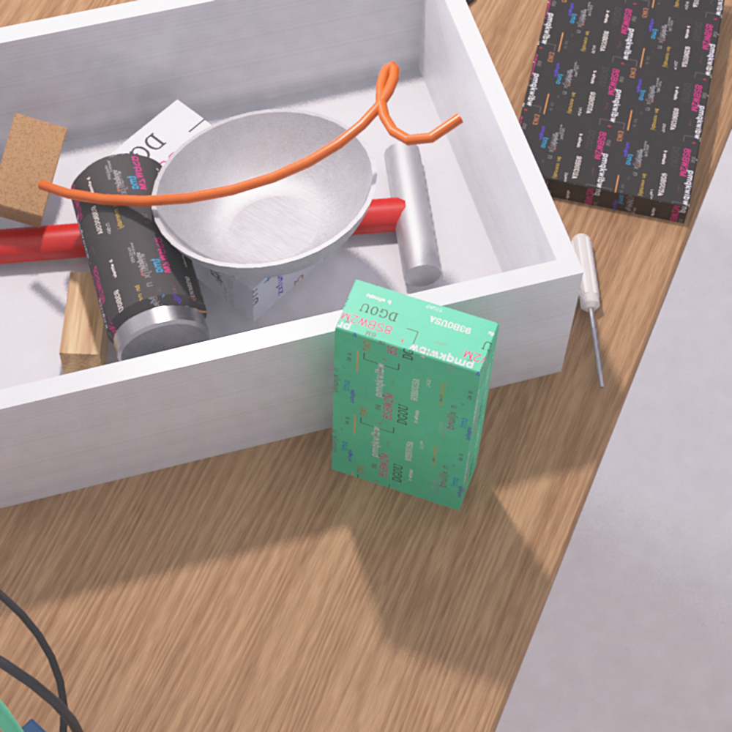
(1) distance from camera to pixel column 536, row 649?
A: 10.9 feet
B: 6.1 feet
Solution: B
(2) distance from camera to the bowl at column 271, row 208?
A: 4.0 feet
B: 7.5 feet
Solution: A
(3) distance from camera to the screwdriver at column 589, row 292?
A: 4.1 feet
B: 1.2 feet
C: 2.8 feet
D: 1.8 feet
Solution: A
